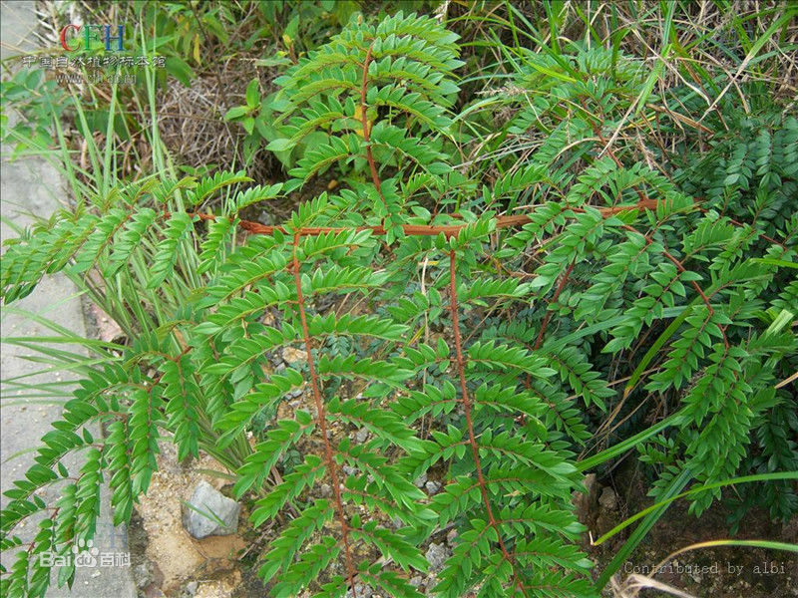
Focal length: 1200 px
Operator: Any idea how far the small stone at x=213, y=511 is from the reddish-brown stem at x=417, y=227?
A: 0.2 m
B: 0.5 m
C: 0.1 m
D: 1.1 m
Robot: B
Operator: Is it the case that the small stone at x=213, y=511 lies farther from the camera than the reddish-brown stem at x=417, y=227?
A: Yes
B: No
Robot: A
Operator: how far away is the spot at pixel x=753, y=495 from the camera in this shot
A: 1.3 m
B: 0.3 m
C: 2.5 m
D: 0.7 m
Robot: A
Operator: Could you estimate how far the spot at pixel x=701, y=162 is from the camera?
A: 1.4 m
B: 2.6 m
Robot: A
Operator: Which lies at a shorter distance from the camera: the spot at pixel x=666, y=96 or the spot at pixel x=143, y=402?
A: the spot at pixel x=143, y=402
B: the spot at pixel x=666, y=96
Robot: A
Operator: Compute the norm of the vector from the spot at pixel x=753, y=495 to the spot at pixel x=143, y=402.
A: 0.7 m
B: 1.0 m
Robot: A
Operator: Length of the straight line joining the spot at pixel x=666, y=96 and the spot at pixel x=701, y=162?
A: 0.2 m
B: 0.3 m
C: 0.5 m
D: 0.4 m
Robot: A
